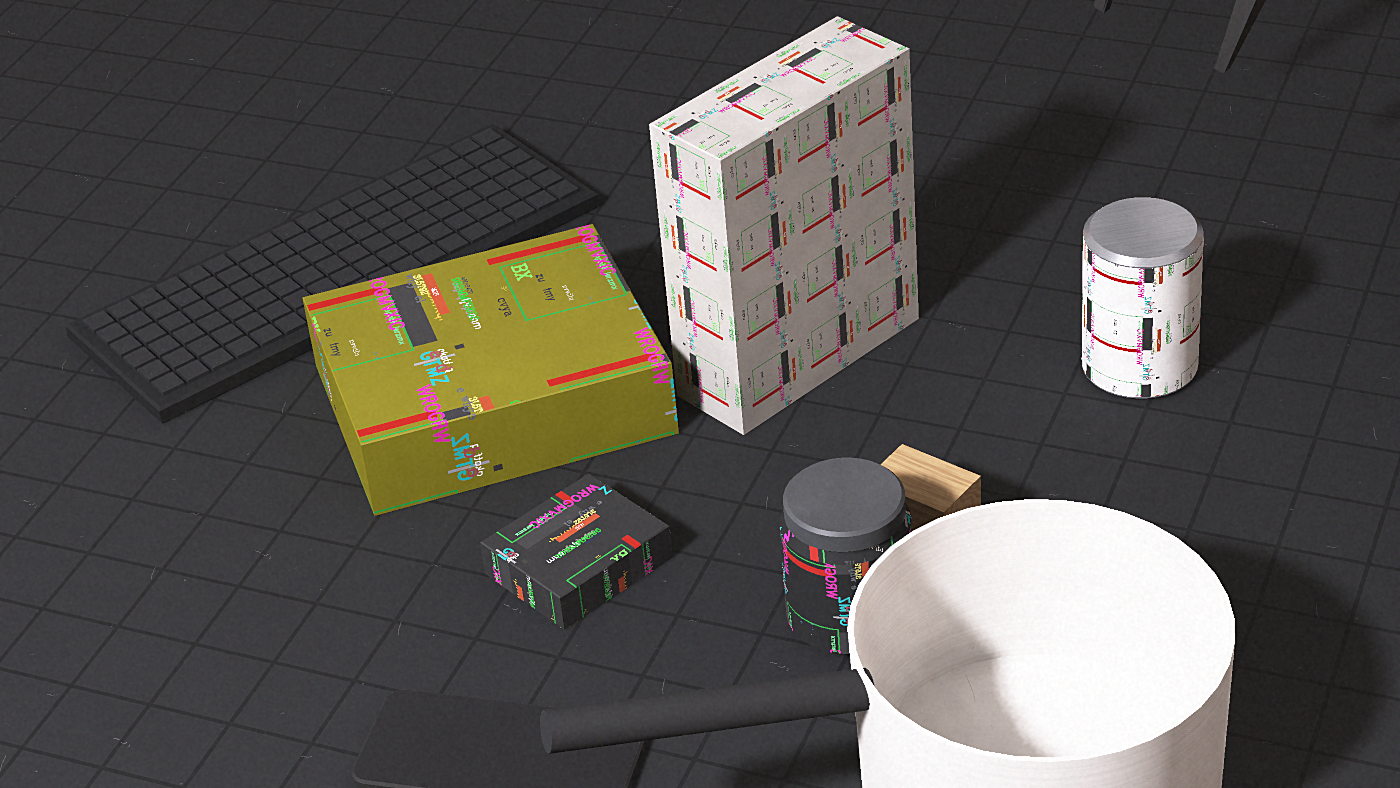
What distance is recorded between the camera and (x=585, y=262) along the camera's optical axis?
6.083 feet

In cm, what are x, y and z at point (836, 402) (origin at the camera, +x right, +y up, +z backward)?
(8.8, -0.5, -181.1)

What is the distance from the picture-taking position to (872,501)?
5.203 feet

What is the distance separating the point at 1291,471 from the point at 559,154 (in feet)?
2.031

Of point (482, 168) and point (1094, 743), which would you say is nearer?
point (1094, 743)

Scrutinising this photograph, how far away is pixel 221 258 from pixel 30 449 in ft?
0.686

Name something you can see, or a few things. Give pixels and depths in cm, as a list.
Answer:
- box (576, 550): 167.5 cm
- jar (836, 542): 157.0 cm

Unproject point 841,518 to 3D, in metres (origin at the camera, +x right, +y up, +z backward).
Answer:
(0.079, -0.070, -1.576)

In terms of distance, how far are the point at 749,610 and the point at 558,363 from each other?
0.712 ft

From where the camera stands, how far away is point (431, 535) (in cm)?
173.7

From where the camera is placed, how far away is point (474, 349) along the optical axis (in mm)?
1788

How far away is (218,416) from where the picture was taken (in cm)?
184.9

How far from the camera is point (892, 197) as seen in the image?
1798 millimetres

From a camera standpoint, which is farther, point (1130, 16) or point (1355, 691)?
point (1130, 16)

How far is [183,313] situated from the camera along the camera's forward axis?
1.920 meters

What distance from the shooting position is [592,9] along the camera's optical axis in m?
2.229

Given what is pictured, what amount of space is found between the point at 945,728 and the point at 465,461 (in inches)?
14.48

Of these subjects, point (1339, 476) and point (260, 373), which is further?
point (260, 373)
